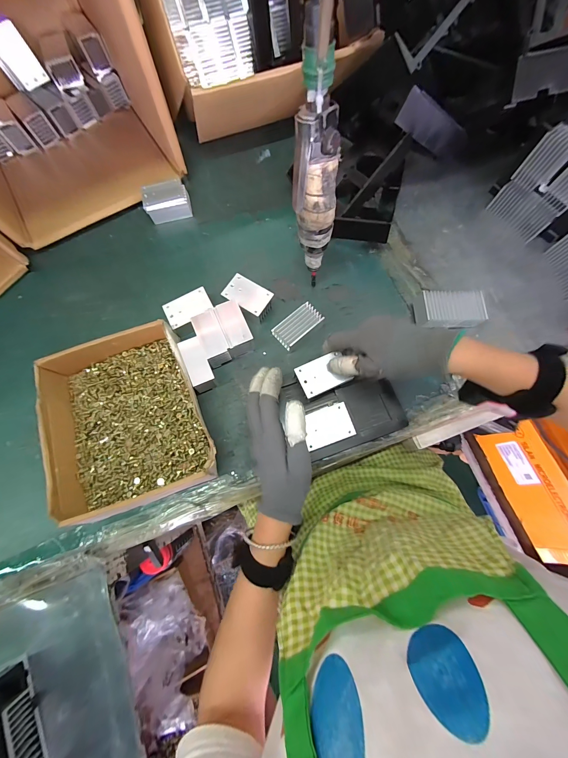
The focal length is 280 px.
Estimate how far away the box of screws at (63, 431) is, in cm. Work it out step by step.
Opposite edges: (41, 450), (196, 397)
True size ≈ 21.7 cm
Size in pixels = √((196 - 41)² + (450 - 397)²) = 164 px
Depth = focal length · true size / size in pixels = 280 · 21.7 / 164 = 37.0 cm
